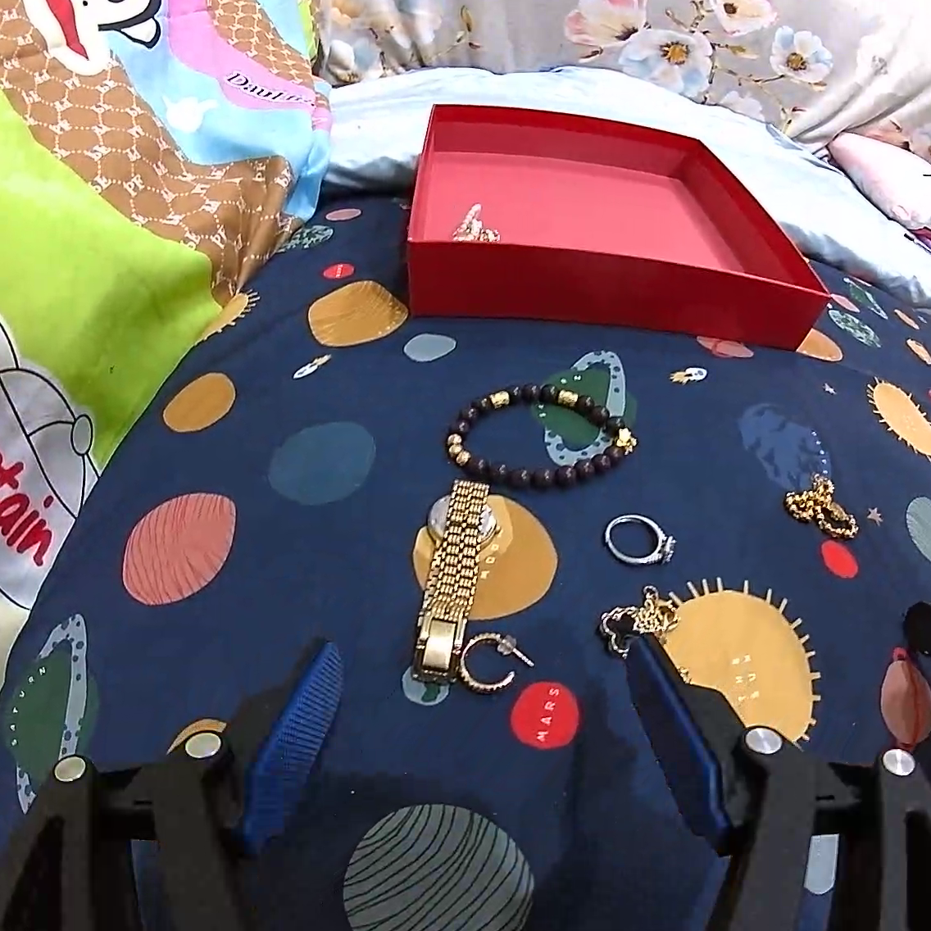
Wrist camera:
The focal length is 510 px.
Q: Ignoring the half of the frame that the part of the red tray at (x=624, y=224) is missing from, which half remains to look at, right or left?
A: right
Q: Taking max over x of the image's centre point and the bed cover at (x=259, y=513), which would be picked, the centre or the object?
A: the centre
